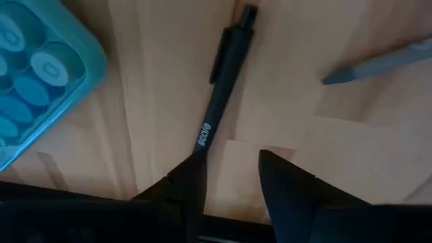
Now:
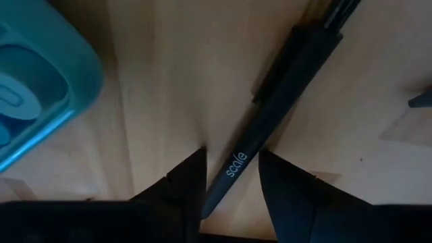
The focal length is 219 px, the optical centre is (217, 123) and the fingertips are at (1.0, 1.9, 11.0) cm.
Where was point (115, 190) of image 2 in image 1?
[119, 167]
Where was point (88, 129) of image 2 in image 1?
[99, 108]
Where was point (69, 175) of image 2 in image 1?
[85, 152]
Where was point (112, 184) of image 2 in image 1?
[117, 162]
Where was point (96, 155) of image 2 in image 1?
[105, 132]
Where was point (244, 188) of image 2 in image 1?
[220, 163]
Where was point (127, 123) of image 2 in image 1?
[126, 102]
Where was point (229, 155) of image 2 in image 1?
[202, 129]
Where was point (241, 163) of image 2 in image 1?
[207, 132]
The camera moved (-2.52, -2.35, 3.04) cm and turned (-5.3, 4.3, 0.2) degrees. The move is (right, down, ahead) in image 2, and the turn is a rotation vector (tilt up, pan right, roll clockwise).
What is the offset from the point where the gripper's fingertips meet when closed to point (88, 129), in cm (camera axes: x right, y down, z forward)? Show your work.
In image 1: (99, 108)
Lens distortion: small
Without the rotation = (99, 108) rotated by (5.3, -4.3, -0.2) degrees = (75, 87)
Disparity in y = 87 − 129 = -42 px
Pixels from centre = 87 − 123 = -36 px
Depth = (focal length × move down − pixels from centre × move ahead) ÷ disparity = (219 × (-2.35) − (-36) × 3.04) ÷ (-42) = (-514.65 − (-109.44)) ÷ (-42) = -405.21 ÷ (-42) = 9.6 cm
Right of the camera = (x − centre x) × depth ÷ focal length = (88 − 217) × 9.6 ÷ 219 = -5.7 cm
Down from the camera = (y − centre y) × depth ÷ focal length = (129 − 123) × 9.6 ÷ 219 = 0.3 cm
Offset = (right, down, depth) − fingertips = (-5.7, 0.3, 9.6) − (1.0, 1.9, 11.0) = (-6.7, -1.6, -1.4) cm
Would the fingertips close on that exact spot? no
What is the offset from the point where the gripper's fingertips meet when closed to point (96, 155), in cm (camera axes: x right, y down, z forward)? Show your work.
In image 1: (105, 132)
Lens distortion: small
Without the rotation = (105, 132) rotated by (5.3, -4.3, -0.2) degrees = (83, 112)
Disparity in y = 112 − 155 = -43 px
Pixels from centre = 112 − 123 = -11 px
Depth = (focal length × move down − pixels from centre × move ahead) ÷ disparity = (219 × (-2.35) − (-11) × 3.04) ÷ (-43) = (-514.65 − (-33.44)) ÷ (-43) = -481.21 ÷ (-43) = 11.2 cm
Right of the camera = (x − centre x) × depth ÷ focal length = (96 − 217) × 11.2 ÷ 219 = -6.2 cm
Down from the camera = (y − centre y) × depth ÷ focal length = (155 − 123) × 11.2 ÷ 219 = 1.6 cm
Offset = (right, down, depth) − fingertips = (-6.2, 1.6, 11.2) − (1.0, 1.9, 11.0) = (-7.2, -0.3, 0.2) cm
Would the fingertips close on that exact spot? no
